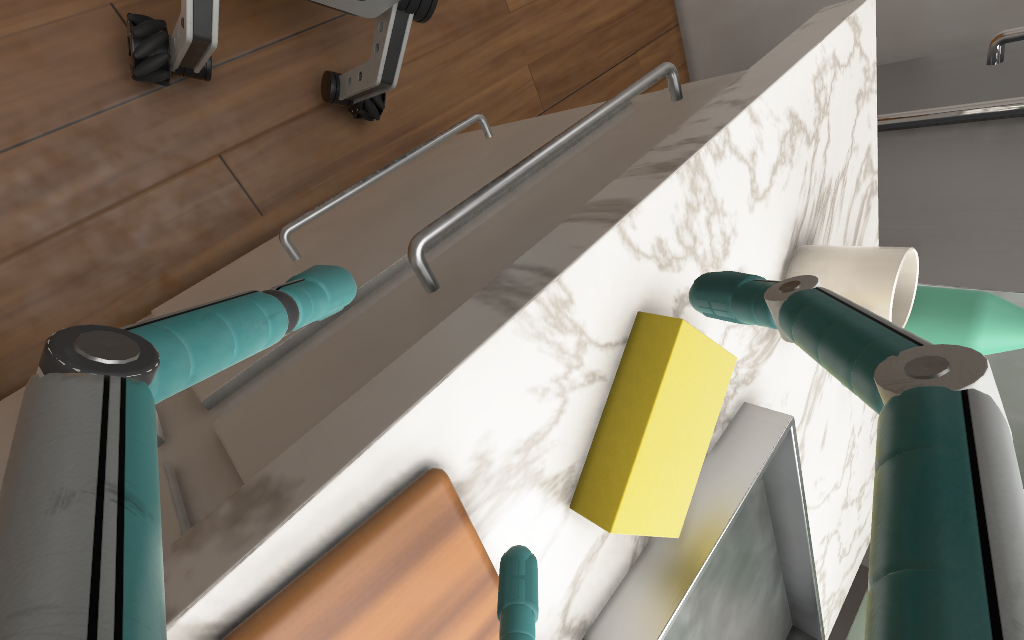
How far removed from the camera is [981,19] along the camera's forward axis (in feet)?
4.04

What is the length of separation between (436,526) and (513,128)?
2.623 ft

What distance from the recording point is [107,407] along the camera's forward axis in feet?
0.22

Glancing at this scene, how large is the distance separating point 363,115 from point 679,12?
4.296ft

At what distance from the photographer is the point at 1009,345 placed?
18.03 inches

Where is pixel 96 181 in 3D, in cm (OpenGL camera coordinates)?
(-69.7, 23.2, -81.8)

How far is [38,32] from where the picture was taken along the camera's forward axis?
29.44 inches

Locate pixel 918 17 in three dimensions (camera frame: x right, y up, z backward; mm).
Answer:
(1091, 812, -1308)

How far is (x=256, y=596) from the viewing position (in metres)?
0.20

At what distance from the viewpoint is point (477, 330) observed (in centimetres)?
26.7

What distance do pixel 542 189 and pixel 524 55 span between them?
0.98m

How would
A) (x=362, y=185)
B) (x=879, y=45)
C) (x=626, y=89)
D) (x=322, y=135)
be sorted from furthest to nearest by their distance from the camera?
(x=879, y=45) > (x=322, y=135) > (x=362, y=185) > (x=626, y=89)

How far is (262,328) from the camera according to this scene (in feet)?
0.37

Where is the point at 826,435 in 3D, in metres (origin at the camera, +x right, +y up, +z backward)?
(0.423, -0.155, -0.655)

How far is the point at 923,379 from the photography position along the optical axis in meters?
0.07

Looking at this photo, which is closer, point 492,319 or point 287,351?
point 492,319

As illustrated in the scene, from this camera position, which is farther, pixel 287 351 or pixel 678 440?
pixel 287 351

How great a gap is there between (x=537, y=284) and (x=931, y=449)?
226mm

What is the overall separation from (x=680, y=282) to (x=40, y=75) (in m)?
1.01

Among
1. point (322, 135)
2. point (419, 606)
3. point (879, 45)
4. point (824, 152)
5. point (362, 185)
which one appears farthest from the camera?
point (879, 45)

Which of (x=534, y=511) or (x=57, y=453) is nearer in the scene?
(x=57, y=453)

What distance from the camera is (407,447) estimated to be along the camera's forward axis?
0.23m

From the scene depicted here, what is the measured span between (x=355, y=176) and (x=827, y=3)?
4.730 ft
